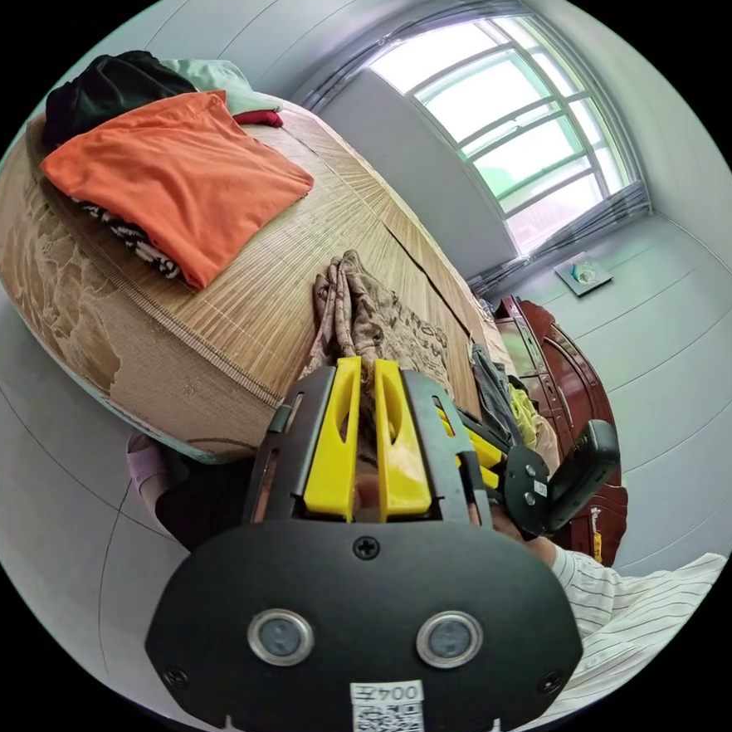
the spot at <417, 498> camera distance = 6 cm
estimated depth of the spot at <312, 169> = 61 cm
front-most of the spot at <431, 232>, the spot at <208, 297> = the spot at <208, 297>
the spot at <368, 294> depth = 41 cm
the spot at <555, 242> distance from lens = 214 cm
camera-to-spot at <343, 538> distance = 5 cm
estimated 3D distance, the spot at <312, 169> to the spot at <417, 498> = 91 cm
the spot at <368, 294> to the spot at <555, 242> straight line = 329 cm
